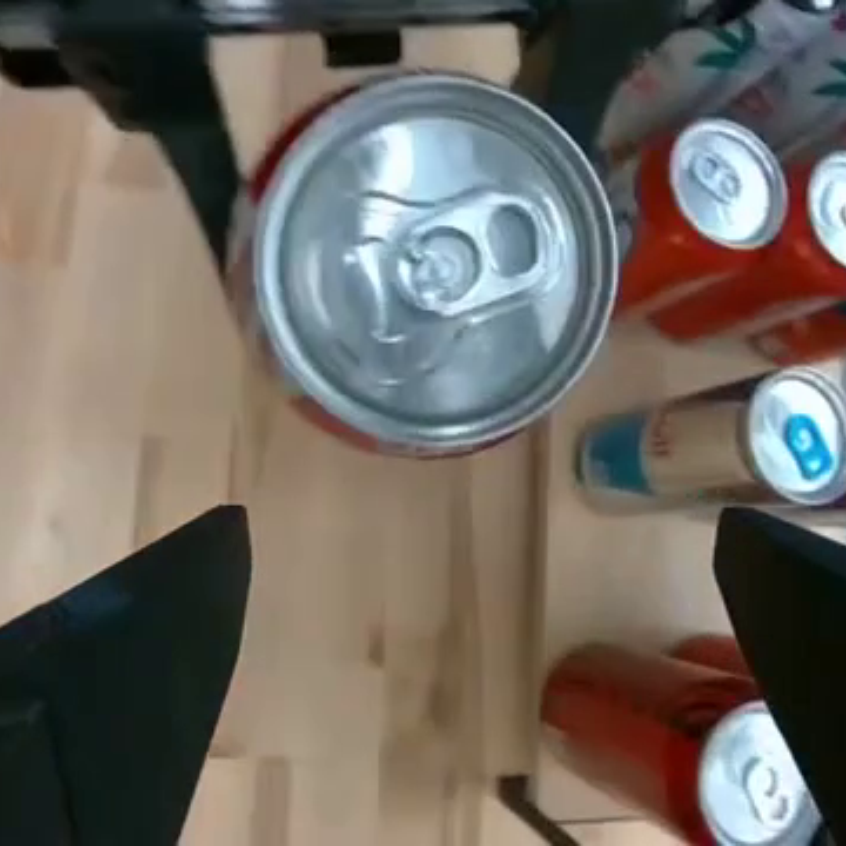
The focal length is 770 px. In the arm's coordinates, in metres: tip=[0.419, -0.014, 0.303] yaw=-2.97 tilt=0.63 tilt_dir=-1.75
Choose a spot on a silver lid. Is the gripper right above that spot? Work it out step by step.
Silver lid: at (431, 254)
Spot straight below the gripper: (307, 578)
Error right in the picture ~ -0.010 m, ignoring height (the point only appears right of the landing spot because of the viewpoint)
Error up in the picture ~ 0.045 m
Picture right, in the arm's axes = (cos(yaw), sin(yaw)) = (cos(-2.97), sin(-2.97)) = (-0.985, -0.171)
Picture up, in the arm's axes = (-sin(yaw), cos(yaw)) = (0.171, -0.985)
Move = error right * picture right + error up * picture up = -0.010 * (-0.985, -0.171) + 0.045 * (0.171, -0.985) = (0.018, -0.043) m
Goal = tip + move = (0.419, -0.014) + (0.018, -0.043) = (0.437, -0.057) m
Distance to move = sqrt(0.018**2 + (-0.043)**2) = 0.047 m
Lined up (within 0.02 m)? 0.047 >= 0.02, so no
